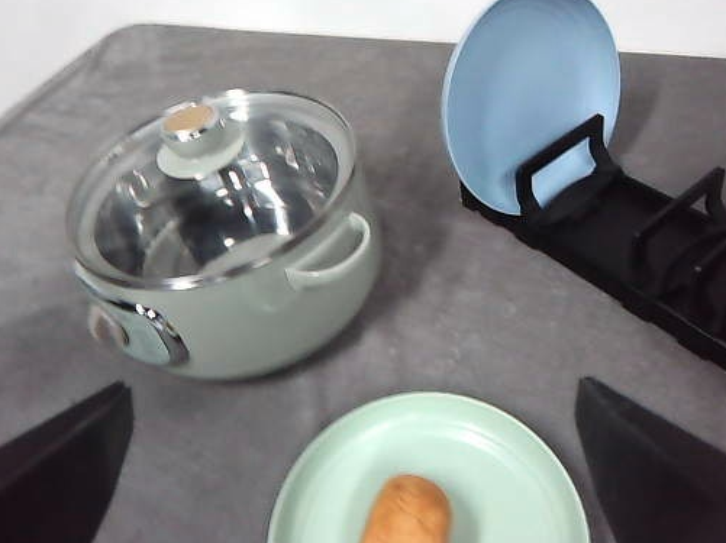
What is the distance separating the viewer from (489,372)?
517mm

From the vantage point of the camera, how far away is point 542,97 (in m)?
0.60

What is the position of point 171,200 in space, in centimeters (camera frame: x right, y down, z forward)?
(-17.7, -6.6, 60.3)

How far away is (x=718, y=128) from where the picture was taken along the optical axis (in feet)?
2.17

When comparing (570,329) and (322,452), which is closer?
(322,452)

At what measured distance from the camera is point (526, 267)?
584mm

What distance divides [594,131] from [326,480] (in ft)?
1.26

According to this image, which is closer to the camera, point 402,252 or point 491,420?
point 491,420

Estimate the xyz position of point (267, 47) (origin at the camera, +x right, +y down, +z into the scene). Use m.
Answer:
(-0.142, -0.333, 0.959)

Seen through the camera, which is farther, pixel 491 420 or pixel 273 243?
pixel 273 243

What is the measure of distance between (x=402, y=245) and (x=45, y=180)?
480 mm

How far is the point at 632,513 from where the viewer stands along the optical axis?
0.10 meters

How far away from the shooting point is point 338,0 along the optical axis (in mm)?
909

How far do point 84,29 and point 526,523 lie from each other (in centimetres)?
114.0

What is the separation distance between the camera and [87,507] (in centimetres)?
10.6

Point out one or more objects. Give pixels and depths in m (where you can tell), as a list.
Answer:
- green plate (516, 477): 0.450 m
- lidded steamer (225, 261)

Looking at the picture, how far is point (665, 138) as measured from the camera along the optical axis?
2.181 ft

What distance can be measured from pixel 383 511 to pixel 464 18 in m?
0.66
